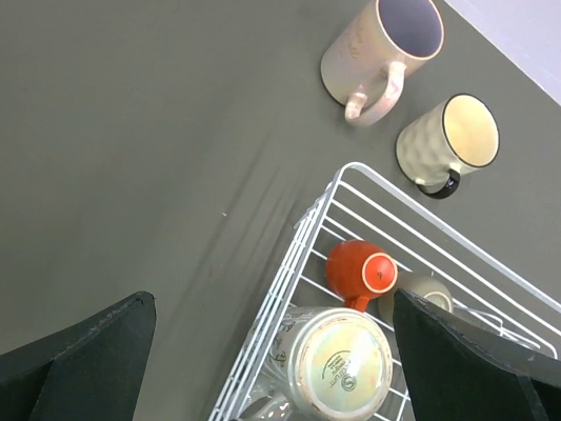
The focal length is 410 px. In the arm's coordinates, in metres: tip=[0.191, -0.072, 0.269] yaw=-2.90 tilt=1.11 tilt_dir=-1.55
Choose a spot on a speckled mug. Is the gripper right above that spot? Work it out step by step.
Speckled mug: pixel (338, 363)
Spot straight below the gripper: (161, 318)
Error right in the picture ≈ 0.103 m
Error up in the picture ≈ -0.034 m
Picture right, in the arm's axes = (cos(yaw), sin(yaw)) = (cos(-2.90), sin(-2.90)) = (-0.971, -0.239)
Picture up, in the arm's axes = (-sin(yaw), cos(yaw)) = (0.239, -0.971)
Move = error right × picture right + error up × picture up = 0.103 × (-0.971, -0.239) + (-0.034) × (0.239, -0.971) = (-0.108, 0.008) m
Goal = tip + move = (0.191, -0.072) + (-0.108, 0.008) = (0.083, -0.064) m
Distance to move = √((-0.108)² + 0.008²) = 0.108 m
Lined up (within 0.02 m)? 0.108 ≥ 0.02, so no
